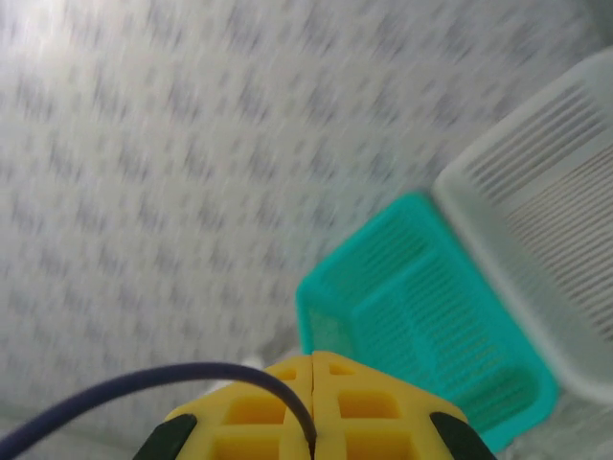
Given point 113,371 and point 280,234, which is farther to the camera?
point 113,371

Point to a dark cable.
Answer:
(192, 372)

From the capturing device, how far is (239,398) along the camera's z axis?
7.1 cm

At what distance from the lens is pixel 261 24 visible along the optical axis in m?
0.425

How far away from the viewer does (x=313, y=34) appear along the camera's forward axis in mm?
436

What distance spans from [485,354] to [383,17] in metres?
0.418

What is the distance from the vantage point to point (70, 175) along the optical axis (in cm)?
50.7

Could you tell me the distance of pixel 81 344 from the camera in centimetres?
70.2

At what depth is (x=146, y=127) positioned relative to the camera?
480 mm

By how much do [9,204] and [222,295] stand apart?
341 mm

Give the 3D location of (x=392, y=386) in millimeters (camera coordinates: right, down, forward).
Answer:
(16, 30, 72)

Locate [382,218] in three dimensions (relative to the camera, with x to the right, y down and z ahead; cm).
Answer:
(11.6, -1.9, 57.9)

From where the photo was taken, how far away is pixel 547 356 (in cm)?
31.0

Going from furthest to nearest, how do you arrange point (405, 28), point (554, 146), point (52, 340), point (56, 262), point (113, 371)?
point (113, 371) → point (52, 340) → point (56, 262) → point (554, 146) → point (405, 28)

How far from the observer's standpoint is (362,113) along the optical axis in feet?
1.631

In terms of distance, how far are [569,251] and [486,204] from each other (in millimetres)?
124

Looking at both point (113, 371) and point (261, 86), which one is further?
point (113, 371)

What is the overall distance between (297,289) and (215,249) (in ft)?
0.501
